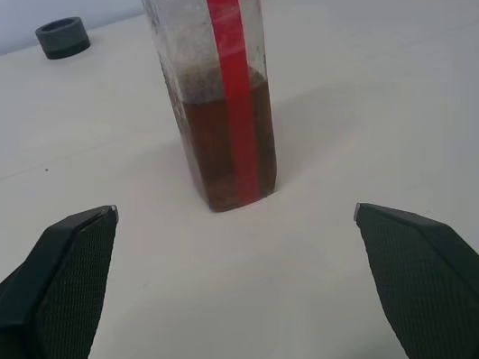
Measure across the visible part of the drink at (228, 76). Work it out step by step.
True size ≈ 4.9 cm
Opposite edges: (168, 92), (266, 67)
Apparent size = √((266 − 168)² + (92 − 67)²) = 101 px
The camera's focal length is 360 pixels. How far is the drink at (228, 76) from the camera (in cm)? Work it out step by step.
Depth = focal length × true size ÷ apparent size = 360 × 4.9 ÷ 101 = 17.5 cm
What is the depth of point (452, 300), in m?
0.06
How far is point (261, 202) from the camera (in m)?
0.21
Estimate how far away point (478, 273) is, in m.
0.06
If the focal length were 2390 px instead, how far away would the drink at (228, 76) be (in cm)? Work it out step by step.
Depth = focal length × true size ÷ apparent size = 2390 × 4.9 ÷ 101 = 116.0 cm
